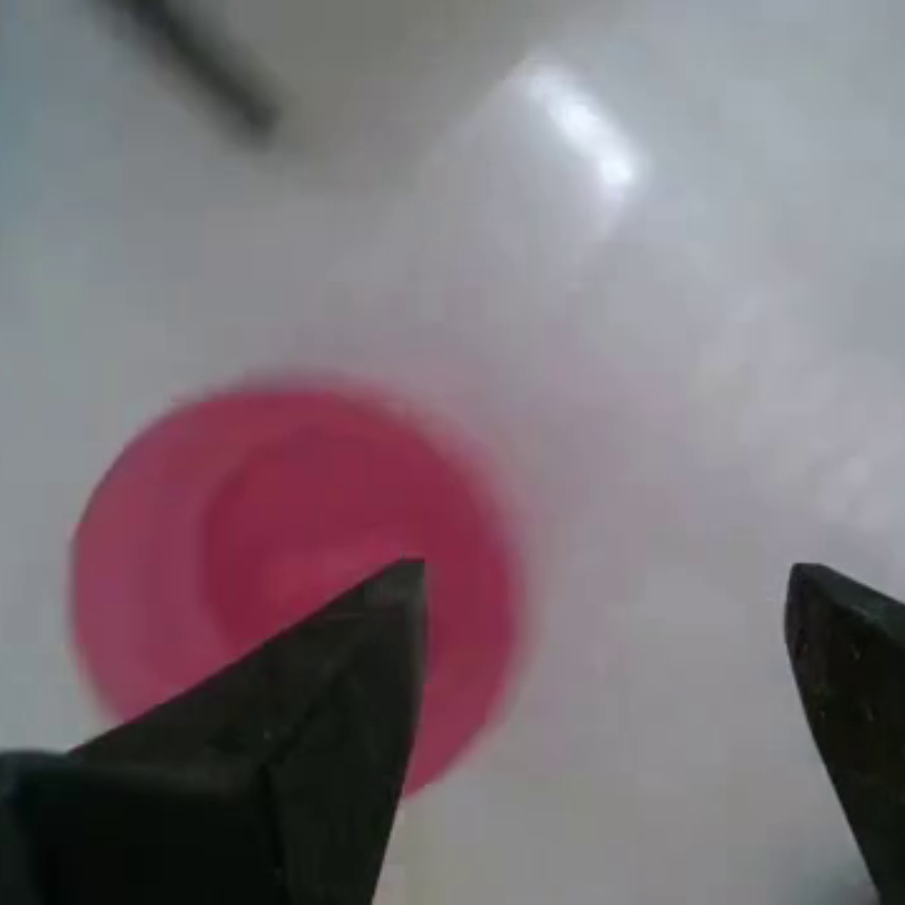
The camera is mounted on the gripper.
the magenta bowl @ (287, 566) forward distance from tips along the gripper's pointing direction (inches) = 5.0
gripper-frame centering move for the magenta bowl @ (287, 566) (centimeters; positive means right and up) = [-8.7, -6.3]
